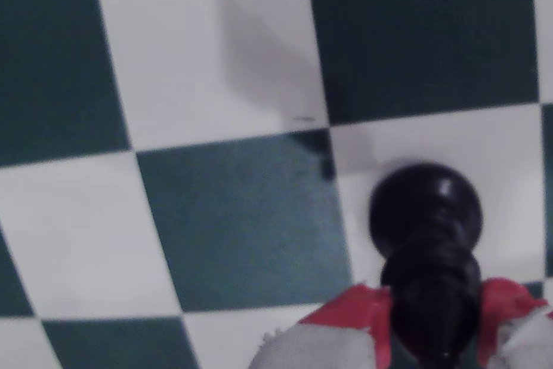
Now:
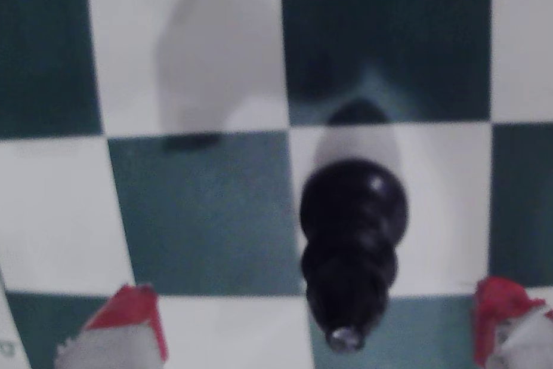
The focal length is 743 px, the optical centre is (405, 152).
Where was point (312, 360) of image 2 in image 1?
[154, 227]
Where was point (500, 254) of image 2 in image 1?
[335, 74]
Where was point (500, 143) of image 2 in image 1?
out of view
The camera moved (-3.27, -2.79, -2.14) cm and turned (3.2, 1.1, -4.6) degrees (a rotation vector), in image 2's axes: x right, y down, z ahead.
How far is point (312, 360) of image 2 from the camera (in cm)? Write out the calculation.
In image 1: (154, 227)
Lens distortion: too large to triangulate
Estimated depth: about 15.7 cm
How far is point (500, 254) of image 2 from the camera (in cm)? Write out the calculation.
In image 1: (335, 74)
Lens distortion: small
Corrected for the turn = (335, 74) rotated by (-3.2, -1.1, 4.6) degrees = (326, 110)
Parallax in x = 326 - 500 = -174 px
Pixels from centre = 326 - 405 = -79 px
Depth = (focal length * move right - pixels from centre * move ahead) / parallax = (743 * (-3.27) - (-79) * (-2.14)) / (-174) = (-2429.61 - 169.06) / (-174) = -2598.67 / (-174) = 14.9 cm
